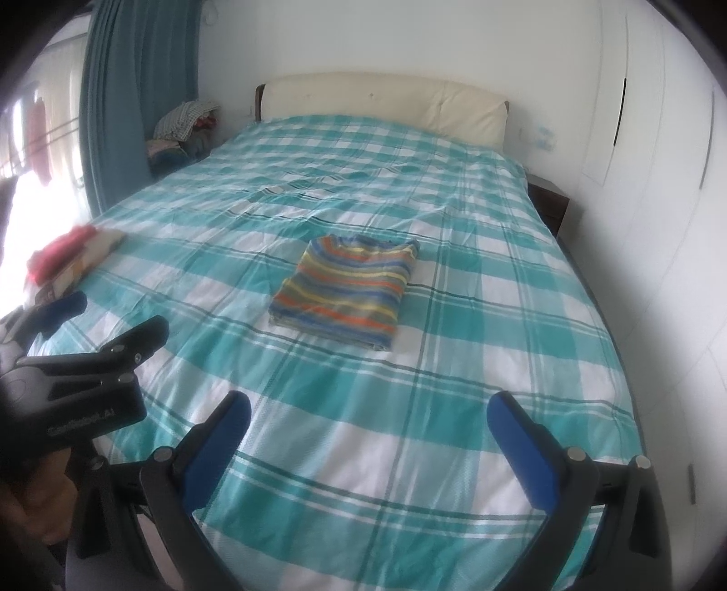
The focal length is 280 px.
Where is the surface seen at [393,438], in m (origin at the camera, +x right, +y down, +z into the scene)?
(0.029, 0.133, 0.272)

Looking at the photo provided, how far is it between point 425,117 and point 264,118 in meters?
1.11

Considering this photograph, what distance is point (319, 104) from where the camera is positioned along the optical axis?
1379mm

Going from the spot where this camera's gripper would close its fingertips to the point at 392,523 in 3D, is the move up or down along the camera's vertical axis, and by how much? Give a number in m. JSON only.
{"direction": "down", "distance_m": 0.164}

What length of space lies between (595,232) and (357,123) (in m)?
1.53

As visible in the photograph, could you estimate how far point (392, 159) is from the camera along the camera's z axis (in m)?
1.16

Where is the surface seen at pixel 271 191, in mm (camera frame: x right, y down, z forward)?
(-296, -377, 792)

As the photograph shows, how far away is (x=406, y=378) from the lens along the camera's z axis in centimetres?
32.8

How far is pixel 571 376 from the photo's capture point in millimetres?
321

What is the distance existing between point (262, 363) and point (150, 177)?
210.4 cm

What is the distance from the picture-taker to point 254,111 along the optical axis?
63.47 inches

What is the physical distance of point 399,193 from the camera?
0.82 meters

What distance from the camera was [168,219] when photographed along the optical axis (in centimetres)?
66.0

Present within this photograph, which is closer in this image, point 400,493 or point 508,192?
point 400,493

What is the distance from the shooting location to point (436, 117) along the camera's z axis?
1.29m

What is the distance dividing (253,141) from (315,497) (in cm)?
180.8

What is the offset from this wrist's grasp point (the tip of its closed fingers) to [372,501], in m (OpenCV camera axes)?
(0.006, 0.145, 0.094)

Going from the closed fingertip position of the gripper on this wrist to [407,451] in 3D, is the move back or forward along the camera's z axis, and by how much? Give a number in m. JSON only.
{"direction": "forward", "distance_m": 0.132}

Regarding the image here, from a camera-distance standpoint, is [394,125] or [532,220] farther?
[394,125]

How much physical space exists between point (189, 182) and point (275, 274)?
95.4 centimetres

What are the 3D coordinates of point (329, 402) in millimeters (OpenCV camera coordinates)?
(-41, 103, 301)

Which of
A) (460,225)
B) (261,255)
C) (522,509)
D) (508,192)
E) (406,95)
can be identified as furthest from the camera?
(406,95)

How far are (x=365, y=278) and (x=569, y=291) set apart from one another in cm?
41.3

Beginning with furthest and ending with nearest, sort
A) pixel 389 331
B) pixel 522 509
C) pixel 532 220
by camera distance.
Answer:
pixel 532 220 → pixel 389 331 → pixel 522 509

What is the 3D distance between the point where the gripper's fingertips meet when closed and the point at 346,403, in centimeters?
18.5

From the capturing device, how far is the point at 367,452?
0.851 feet
